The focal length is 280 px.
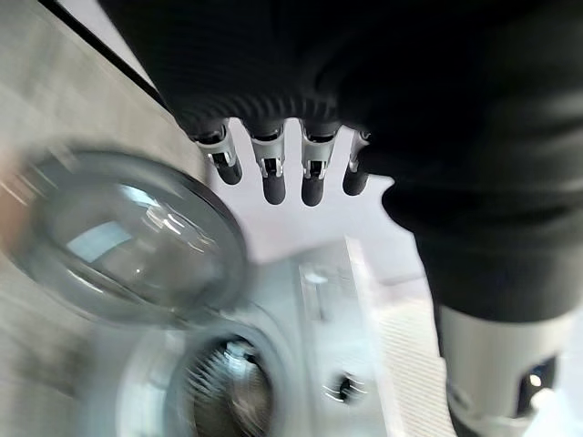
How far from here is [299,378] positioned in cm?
55.2

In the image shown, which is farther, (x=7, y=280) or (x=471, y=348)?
(x=7, y=280)

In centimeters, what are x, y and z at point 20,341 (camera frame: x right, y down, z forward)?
(-60.1, 23.2, 61.2)

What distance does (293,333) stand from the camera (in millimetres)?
581

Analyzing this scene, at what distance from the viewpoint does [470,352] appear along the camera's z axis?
86 mm

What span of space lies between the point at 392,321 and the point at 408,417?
151 mm

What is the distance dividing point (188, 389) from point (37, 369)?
327 mm

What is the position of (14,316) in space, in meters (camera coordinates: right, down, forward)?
(-0.618, 0.178, 0.615)

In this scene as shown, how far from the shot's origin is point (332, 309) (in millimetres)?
564

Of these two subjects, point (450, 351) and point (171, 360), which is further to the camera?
point (171, 360)

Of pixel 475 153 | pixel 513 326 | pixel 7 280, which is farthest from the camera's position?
pixel 7 280

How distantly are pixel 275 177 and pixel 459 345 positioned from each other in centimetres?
15.0

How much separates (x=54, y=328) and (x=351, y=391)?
2.291 ft

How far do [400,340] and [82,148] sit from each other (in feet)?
1.718

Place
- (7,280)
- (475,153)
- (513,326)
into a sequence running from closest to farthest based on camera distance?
(475,153), (513,326), (7,280)

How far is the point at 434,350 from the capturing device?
509 mm

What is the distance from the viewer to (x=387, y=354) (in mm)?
504

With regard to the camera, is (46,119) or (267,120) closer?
(267,120)

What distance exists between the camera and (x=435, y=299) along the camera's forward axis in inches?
3.34

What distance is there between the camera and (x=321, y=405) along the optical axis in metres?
0.521

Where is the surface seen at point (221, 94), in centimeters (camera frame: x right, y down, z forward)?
(-1.9, -3.6, 7.3)

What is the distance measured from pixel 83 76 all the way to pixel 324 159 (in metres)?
1.202

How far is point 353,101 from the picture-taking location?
0.061 m
